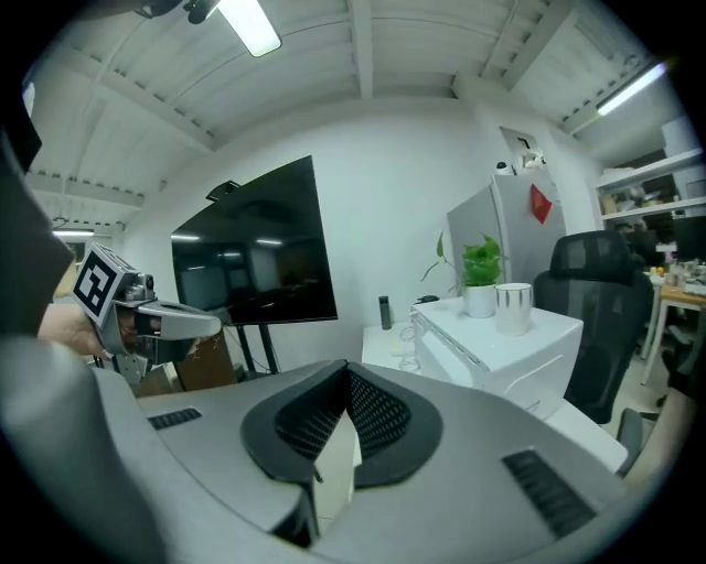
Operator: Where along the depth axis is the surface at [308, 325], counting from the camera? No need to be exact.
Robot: about 49 inches
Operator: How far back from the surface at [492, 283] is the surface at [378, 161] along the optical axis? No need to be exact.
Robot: about 29 inches
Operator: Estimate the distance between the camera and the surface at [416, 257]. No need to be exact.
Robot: about 44 inches
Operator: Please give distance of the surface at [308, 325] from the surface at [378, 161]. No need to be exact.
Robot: about 54 inches
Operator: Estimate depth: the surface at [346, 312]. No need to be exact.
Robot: about 47 inches
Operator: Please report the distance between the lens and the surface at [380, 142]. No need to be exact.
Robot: about 42 inches
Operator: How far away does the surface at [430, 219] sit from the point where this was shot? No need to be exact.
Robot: about 43 inches
